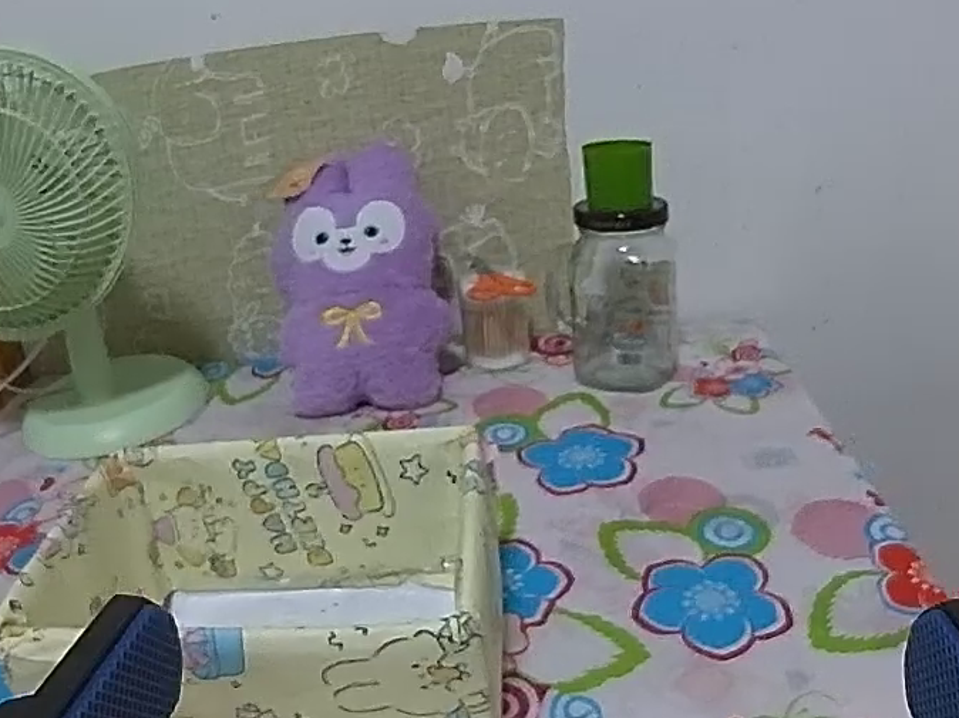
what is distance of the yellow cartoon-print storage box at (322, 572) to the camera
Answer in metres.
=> The camera is separated from the yellow cartoon-print storage box at (322, 572) by 0.435 m.
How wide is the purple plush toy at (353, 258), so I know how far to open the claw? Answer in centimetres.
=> Measured across, the purple plush toy at (353, 258) comes to 12.4 cm.
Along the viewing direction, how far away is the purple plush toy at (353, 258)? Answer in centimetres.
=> The estimated depth of the purple plush toy at (353, 258) from the camera is 66.5 cm.
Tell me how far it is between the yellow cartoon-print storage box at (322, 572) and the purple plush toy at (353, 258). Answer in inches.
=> Going straight from the yellow cartoon-print storage box at (322, 572) to the purple plush toy at (353, 258) covers 11.7 in.
